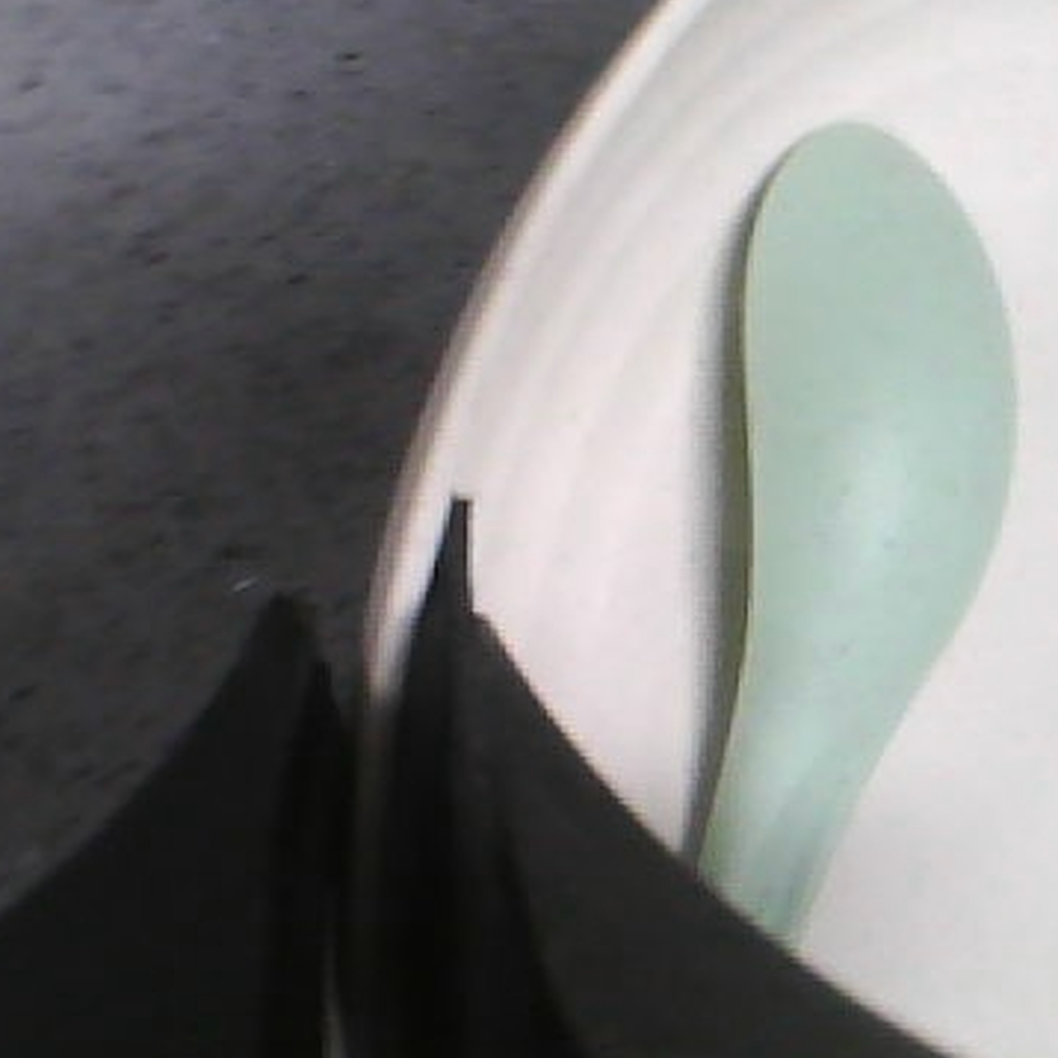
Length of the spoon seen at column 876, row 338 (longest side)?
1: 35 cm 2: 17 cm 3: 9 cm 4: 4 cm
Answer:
3
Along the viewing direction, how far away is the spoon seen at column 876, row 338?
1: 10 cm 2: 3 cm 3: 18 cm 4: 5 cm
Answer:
3
